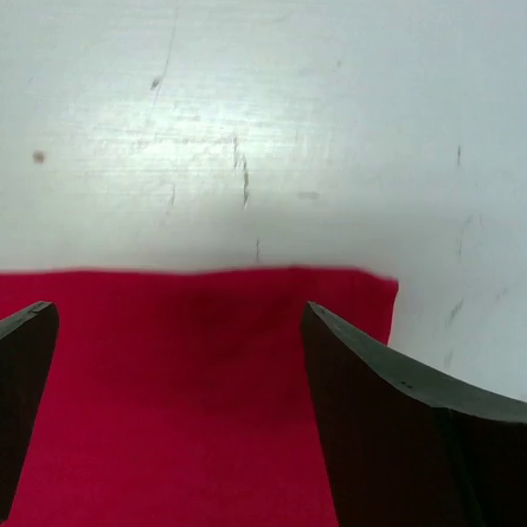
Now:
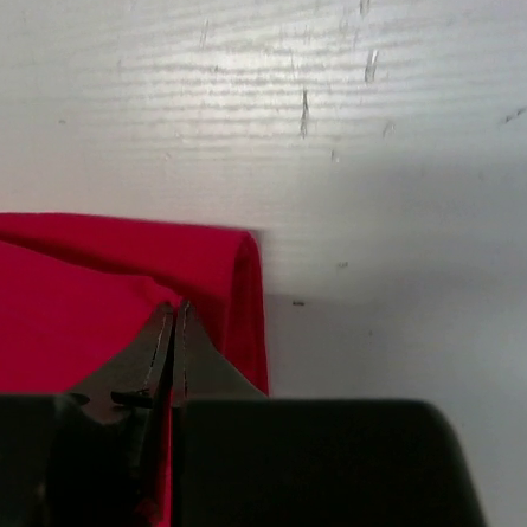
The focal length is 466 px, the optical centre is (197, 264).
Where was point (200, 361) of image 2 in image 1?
on the gripper
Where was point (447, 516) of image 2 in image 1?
on the gripper
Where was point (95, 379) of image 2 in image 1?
on the gripper
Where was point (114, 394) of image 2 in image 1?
on the gripper
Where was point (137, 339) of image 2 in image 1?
on the gripper
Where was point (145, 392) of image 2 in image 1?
on the gripper
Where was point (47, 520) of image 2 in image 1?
on the gripper
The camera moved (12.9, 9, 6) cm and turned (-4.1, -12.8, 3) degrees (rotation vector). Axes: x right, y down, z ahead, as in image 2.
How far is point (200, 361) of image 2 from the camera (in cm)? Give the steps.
Match in image 1: it moves with the camera, so can't triangulate
Depth by eye ~ 9.5 cm
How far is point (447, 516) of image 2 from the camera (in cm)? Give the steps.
Match in image 1: it moves with the camera, so can't triangulate
Depth by eye ~ 2.9 cm
